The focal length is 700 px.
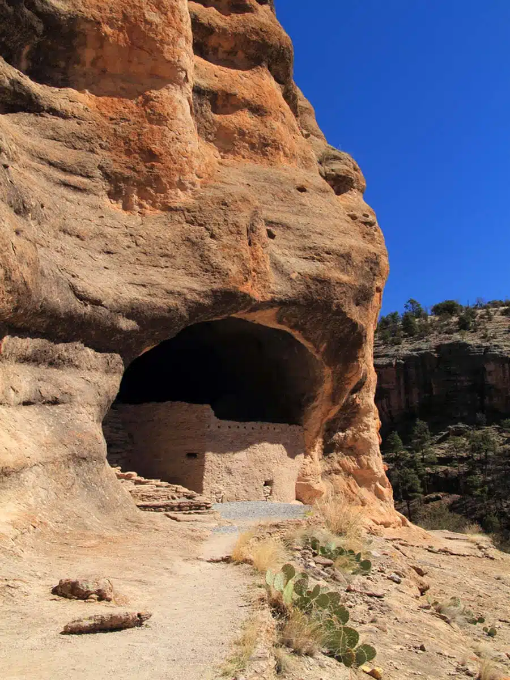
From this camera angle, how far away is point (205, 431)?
1396 centimetres

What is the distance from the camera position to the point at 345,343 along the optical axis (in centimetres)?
1548

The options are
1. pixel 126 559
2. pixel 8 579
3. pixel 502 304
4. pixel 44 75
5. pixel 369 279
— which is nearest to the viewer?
pixel 8 579

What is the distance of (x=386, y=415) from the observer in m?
48.7

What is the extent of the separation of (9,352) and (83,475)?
190 centimetres

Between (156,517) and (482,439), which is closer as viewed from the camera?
(156,517)

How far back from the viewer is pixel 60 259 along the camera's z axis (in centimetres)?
1040

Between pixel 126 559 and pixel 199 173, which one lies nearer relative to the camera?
pixel 126 559

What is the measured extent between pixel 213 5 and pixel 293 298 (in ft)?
24.9

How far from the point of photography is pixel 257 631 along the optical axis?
4766 millimetres

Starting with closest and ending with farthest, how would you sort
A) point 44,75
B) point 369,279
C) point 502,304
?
point 44,75 → point 369,279 → point 502,304

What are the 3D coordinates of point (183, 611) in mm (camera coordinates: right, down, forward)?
(-559, 2134, 5461)

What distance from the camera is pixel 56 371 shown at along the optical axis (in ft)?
32.9

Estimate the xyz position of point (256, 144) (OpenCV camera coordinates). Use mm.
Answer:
(31, -4344, 15430)

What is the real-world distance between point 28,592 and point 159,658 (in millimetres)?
1761

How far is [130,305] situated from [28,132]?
3.36 meters

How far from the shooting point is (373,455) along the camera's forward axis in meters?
17.5

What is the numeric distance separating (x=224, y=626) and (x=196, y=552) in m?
3.23

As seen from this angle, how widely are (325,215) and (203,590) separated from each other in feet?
34.4

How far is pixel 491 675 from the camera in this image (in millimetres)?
6328

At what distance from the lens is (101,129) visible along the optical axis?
1227 centimetres

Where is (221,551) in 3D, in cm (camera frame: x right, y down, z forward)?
(-39, 248, 815)

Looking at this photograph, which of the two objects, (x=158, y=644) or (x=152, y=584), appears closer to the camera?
(x=158, y=644)
